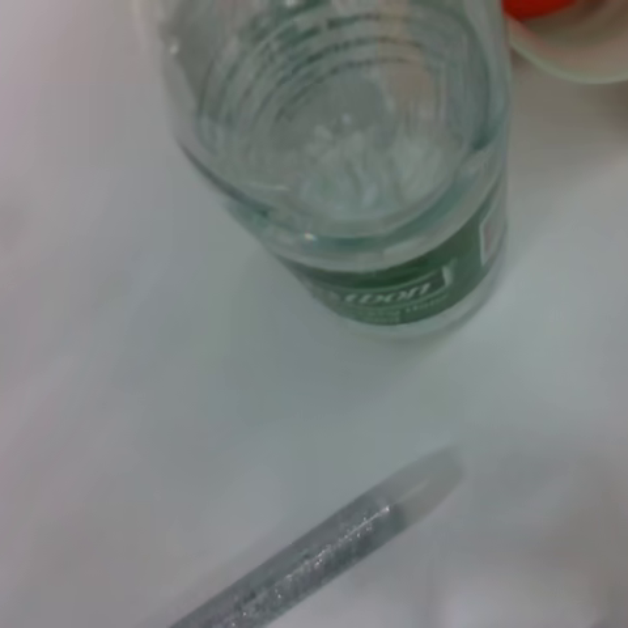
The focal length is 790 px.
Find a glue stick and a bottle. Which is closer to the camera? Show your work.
Glue stick: pixel (323, 556), depth ~ 21.1 cm
Bottle: pixel (349, 172), depth ~ 12.6 cm
Comparison: 12.6 < 21.1
Closer: bottle
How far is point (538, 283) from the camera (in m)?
0.230
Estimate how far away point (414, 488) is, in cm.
22.2
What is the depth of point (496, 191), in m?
0.160
